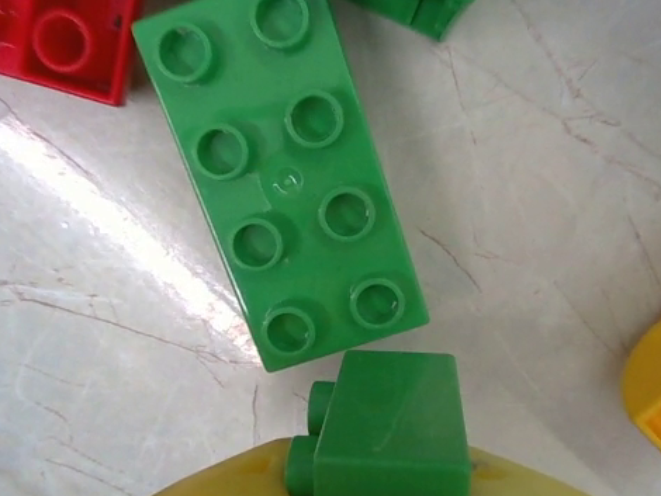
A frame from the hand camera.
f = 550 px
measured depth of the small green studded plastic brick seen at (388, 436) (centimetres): 7
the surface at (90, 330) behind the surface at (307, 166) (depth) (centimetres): 3
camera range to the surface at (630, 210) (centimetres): 11
